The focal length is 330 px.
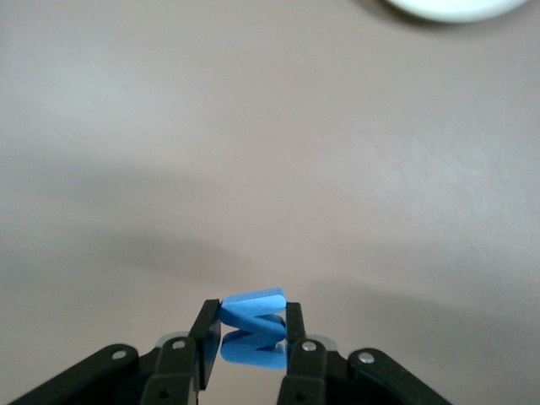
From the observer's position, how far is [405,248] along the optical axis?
304 mm

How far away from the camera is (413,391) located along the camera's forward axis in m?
0.093

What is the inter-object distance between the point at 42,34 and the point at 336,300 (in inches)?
14.30

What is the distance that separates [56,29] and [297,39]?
0.217 metres

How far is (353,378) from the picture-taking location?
0.345 ft

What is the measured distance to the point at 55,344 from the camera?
321 millimetres

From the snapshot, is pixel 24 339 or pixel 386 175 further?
pixel 24 339

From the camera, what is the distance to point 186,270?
0.311 metres

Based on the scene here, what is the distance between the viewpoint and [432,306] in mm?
309

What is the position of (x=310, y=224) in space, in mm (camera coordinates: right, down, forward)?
(35, 17, 304)

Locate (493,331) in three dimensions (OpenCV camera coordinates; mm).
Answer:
(211, 120, 310)

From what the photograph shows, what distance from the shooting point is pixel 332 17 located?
0.286 metres

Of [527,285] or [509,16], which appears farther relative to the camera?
[527,285]

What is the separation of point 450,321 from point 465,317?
0.015 metres

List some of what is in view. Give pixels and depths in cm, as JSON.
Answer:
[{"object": "small blue letter", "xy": [253, 326], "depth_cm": 14.6}]

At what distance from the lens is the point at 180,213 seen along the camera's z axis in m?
0.306

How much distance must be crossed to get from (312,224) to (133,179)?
17.1 cm

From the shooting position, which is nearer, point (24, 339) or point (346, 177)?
point (346, 177)
